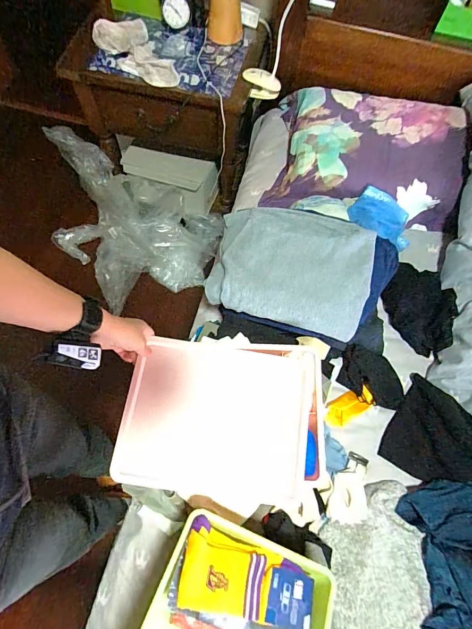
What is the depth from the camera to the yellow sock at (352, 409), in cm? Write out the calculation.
Opposite edges: (325, 421), (371, 393)
Real size across the view ≈ 12.1 cm
Apparent size = √((371 − 325)² + (421 − 393)²) = 54 px
Focal length ≈ 350 px
Distance from the camera = focal length × real size / apparent size = 350 × 12.1 / 54 = 78.4 cm
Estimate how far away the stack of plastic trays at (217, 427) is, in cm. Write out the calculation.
Opposite edges: (112, 453), (325, 451)
Real size across the view ≈ 37.1 cm
Apparent size = √((325 − 112)² + (453 − 451)²) = 213 px
Distance from the camera = focal length × real size / apparent size = 350 × 37.1 / 213 = 61.0 cm
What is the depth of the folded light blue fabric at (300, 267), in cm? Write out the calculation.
Opposite edges: (219, 244), (370, 288)
Real size across the view ≈ 33.2 cm
Apparent size = √((370 − 219)² + (288 − 244)²) = 157 px
Distance from the camera = focal length × real size / apparent size = 350 × 33.2 / 157 = 74.0 cm
